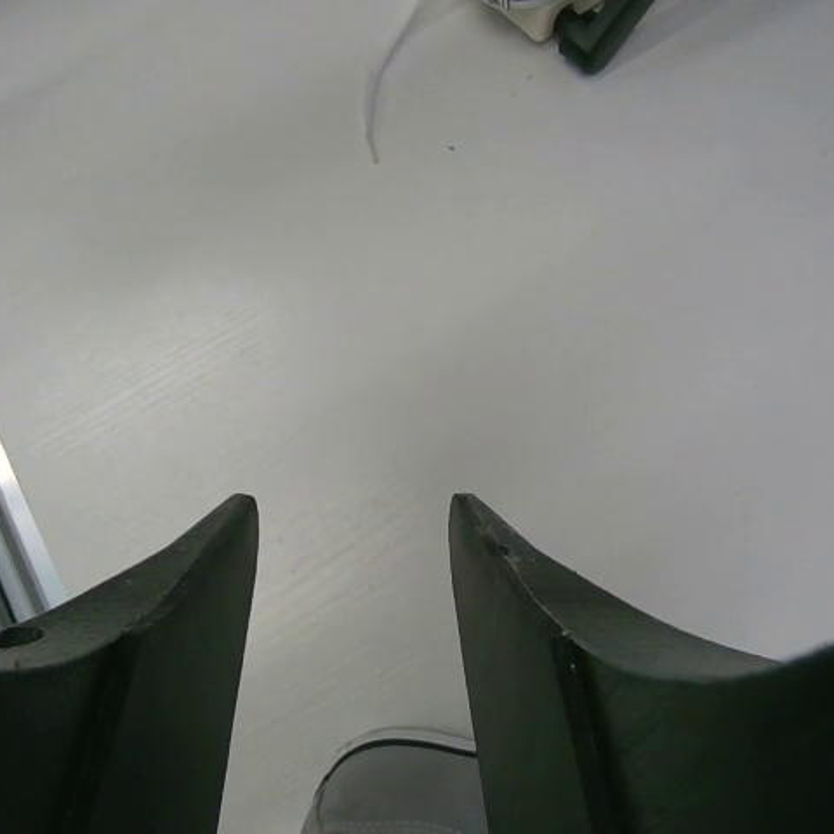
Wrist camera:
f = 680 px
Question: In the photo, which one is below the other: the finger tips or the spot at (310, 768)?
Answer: the spot at (310, 768)

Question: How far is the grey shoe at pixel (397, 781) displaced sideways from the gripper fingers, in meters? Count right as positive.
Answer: +0.015

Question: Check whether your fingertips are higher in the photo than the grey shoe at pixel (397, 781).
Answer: yes

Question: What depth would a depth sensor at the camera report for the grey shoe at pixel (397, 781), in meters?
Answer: 0.263

